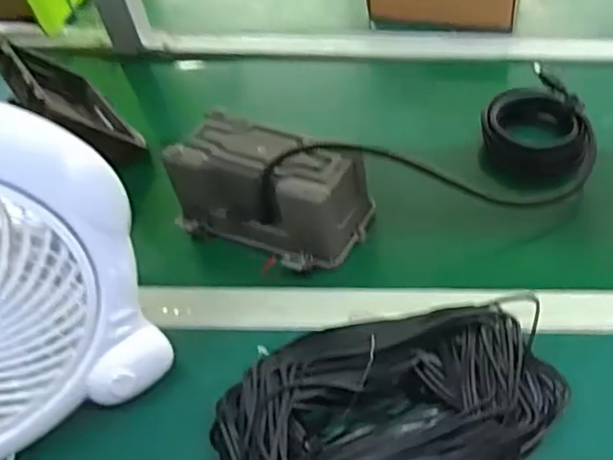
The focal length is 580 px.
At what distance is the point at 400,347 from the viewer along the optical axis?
0.412 metres

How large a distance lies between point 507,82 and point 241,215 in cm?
49.3

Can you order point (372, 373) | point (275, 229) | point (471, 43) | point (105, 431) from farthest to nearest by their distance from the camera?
point (471, 43)
point (275, 229)
point (105, 431)
point (372, 373)

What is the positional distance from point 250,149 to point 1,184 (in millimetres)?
225

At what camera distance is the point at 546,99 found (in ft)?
2.139

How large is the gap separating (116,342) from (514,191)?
424 mm

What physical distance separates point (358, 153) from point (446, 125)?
0.400 meters

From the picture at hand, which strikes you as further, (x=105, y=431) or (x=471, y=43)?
(x=471, y=43)

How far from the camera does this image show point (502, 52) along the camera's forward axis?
82.2 centimetres

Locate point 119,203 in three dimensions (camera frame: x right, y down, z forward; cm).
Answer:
(-11.2, -1.4, 41.5)

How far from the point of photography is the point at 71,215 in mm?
391

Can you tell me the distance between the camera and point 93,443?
44.4 centimetres

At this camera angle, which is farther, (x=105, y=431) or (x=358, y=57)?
(x=358, y=57)

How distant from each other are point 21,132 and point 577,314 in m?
0.408

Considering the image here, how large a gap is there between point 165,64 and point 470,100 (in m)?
0.419

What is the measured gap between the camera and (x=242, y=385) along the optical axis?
1.317 feet

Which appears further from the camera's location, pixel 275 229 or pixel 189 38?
pixel 189 38

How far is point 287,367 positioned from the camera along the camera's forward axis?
40.2 centimetres

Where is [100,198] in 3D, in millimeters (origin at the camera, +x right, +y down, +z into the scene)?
(-118, -16, 400)

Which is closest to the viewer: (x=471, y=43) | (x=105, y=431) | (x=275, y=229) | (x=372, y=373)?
(x=372, y=373)

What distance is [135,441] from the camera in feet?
1.445

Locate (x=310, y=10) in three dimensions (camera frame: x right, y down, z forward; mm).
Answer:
(19, -311, 899)

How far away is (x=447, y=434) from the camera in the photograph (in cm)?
36.2
